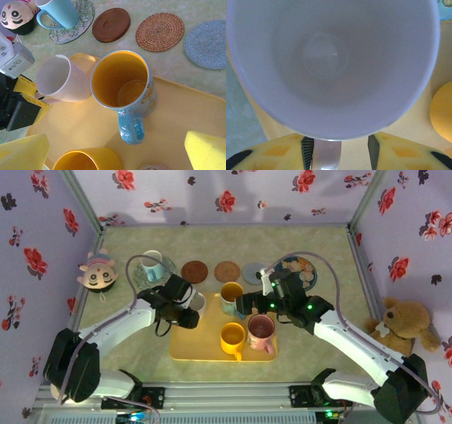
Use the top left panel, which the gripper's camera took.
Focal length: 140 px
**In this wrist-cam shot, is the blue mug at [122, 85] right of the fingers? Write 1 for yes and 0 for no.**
1

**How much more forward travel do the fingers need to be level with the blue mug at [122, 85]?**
~19.3 centimetres

